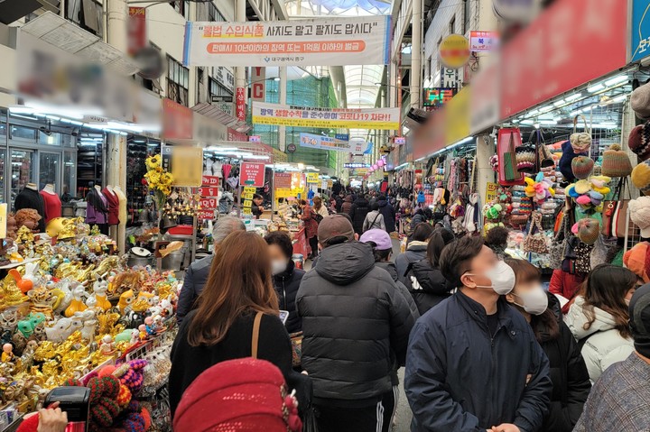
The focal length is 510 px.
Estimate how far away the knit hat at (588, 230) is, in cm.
458.2
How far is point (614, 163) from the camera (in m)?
4.293
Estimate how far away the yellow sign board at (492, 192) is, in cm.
803.9
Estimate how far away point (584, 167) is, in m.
4.766
